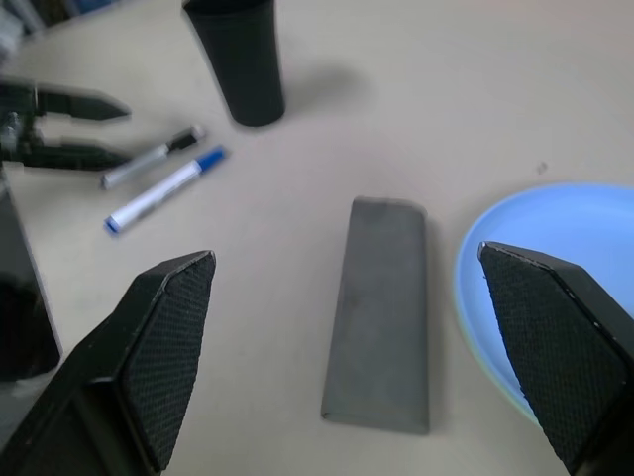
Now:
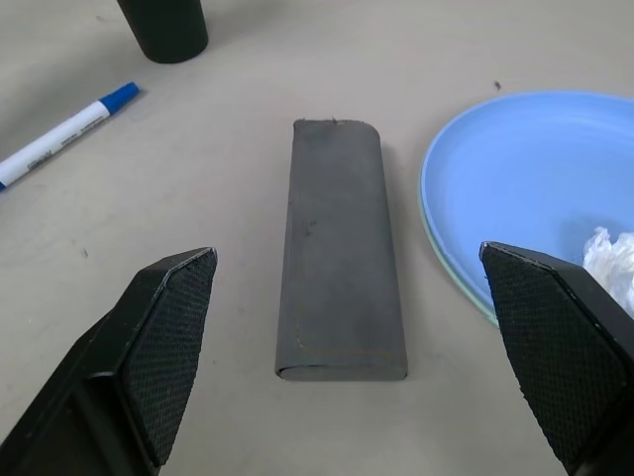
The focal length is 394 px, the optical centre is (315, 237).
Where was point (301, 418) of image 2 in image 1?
[335, 458]
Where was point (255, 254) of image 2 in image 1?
[310, 310]
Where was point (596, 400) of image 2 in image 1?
on the gripper
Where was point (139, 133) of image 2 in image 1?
[223, 191]
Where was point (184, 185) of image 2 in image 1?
[257, 243]
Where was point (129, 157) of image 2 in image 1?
[214, 212]
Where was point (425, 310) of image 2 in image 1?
[449, 380]
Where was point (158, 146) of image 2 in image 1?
[238, 204]
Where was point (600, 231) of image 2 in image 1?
hidden
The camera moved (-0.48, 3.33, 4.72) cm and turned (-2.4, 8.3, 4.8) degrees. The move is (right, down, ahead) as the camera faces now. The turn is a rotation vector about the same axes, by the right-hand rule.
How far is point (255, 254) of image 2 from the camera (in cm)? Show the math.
Same point in image 1: (310, 310)
Lens distortion: small
Corrected for the turn = (310, 310) rotated by (2.4, -8.3, -4.8) degrees = (258, 296)
Shift in y = 296 − 254 = 42 px
Pixels from centre = 296 − 237 = 59 px
Depth = (focal length × move down − pixels from centre × move ahead) ÷ shift = (394 × 3.33 − 59 × 4.72) ÷ 42 = (1312.02 − 278.48) ÷ 42 = 1033.54 ÷ 42 = 24.6 cm
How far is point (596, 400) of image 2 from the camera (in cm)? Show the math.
Same point in image 1: it moves with the camera, so can't triangulate
Depth ≈ 6.1 cm
